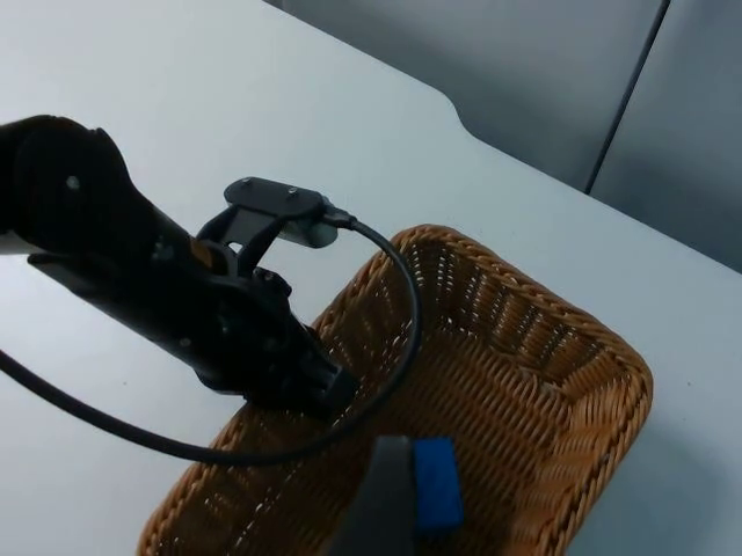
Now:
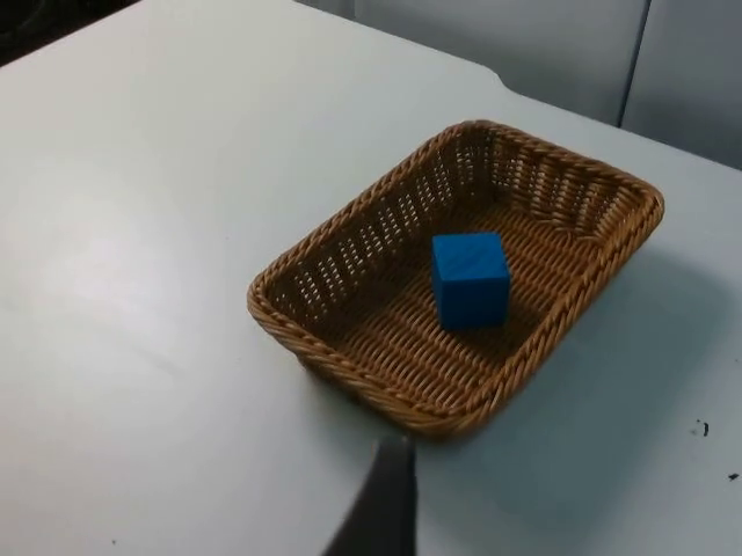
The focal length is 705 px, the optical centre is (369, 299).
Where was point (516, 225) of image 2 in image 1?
[474, 361]
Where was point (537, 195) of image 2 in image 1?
[500, 327]
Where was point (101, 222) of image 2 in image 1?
out of view
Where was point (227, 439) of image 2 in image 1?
out of view
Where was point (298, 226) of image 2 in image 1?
hidden
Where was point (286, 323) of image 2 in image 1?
out of view
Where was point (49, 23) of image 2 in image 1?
out of view
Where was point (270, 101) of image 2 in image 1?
[173, 136]
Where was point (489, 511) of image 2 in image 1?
out of view
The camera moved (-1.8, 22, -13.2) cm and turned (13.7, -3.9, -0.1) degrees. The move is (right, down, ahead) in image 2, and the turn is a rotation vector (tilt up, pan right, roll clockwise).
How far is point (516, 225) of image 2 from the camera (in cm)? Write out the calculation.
Match in image 1: (474, 361)
Lens distortion: small
Corrected for the turn = (474, 361) rotated by (-13.7, 3.9, 0.1) degrees = (530, 540)
Disparity in y = 540 - 225 = 315 px
Pixels from centre = 540 - 299 = 241 px
Depth = (focal length * move down - pixels from centre * move ahead) / disparity = (705 * 22 - 241 * (-13.2)) / 315 = (15510 - (-3181.2)) / 315 = 18691.2 / 315 = 59.3 cm
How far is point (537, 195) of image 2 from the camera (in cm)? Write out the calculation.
Match in image 1: (500, 327)
Lens distortion: small
Corrected for the turn = (500, 327) rotated by (-13.7, 3.9, 0.1) degrees = (557, 503)
Disparity in y = 503 - 195 = 308 px
Pixels from centre = 503 - 299 = 204 px
Depth = (focal length * move down - pixels from centre * move ahead) / disparity = (705 * 22 - 204 * (-13.2)) / 308 = (15510 - (-2692.8)) / 308 = 18202.8 / 308 = 59.1 cm
